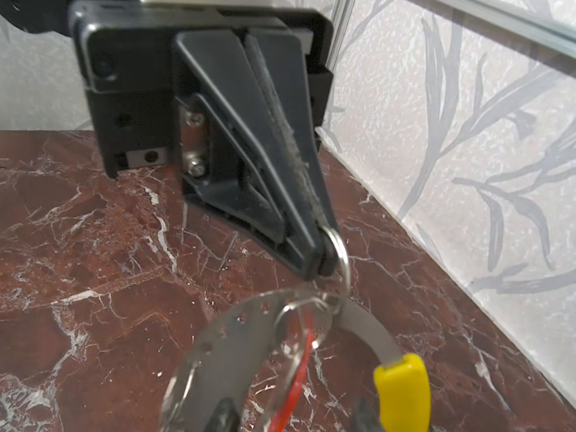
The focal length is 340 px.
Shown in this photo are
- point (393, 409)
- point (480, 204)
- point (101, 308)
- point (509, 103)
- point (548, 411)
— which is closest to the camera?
point (393, 409)

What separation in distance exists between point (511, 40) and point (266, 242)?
639 millimetres

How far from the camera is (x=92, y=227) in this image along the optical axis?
517mm

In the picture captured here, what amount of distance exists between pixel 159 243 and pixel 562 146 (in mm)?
624

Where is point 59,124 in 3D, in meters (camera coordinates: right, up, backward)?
(-0.474, 0.179, -0.720)

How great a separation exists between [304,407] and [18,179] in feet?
1.759

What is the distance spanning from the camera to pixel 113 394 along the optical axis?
0.360m

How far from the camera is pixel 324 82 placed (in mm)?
162

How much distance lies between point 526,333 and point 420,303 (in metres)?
0.188

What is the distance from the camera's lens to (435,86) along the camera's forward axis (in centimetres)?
68.0

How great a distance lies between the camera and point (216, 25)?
118 mm

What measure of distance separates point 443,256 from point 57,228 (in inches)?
26.84

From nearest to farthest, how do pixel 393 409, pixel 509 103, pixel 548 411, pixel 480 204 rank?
pixel 393 409
pixel 548 411
pixel 509 103
pixel 480 204

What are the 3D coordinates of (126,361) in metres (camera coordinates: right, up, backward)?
(-0.181, -0.152, -0.389)

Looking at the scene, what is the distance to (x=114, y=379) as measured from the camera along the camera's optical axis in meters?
0.372

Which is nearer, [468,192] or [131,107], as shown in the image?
[131,107]

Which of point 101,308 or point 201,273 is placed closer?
point 101,308

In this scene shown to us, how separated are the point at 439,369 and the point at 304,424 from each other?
220mm

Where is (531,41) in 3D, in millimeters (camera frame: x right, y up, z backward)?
(379, 254, -536)

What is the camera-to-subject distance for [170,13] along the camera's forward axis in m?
0.120

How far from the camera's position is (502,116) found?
0.584 meters

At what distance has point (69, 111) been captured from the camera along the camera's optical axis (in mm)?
717
